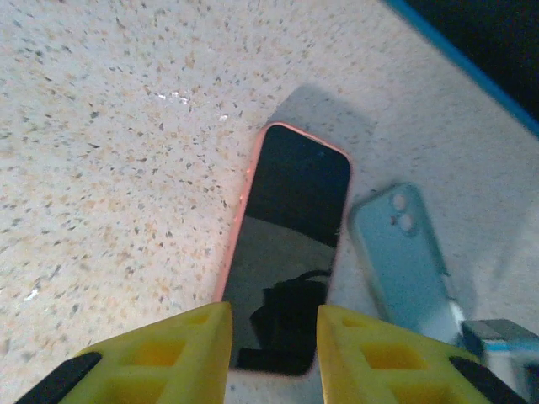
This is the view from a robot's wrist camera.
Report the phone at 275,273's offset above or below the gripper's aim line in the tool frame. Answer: 2.1 inches down
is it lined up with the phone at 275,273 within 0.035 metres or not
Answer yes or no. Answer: No
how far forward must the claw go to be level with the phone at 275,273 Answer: 3.4 inches
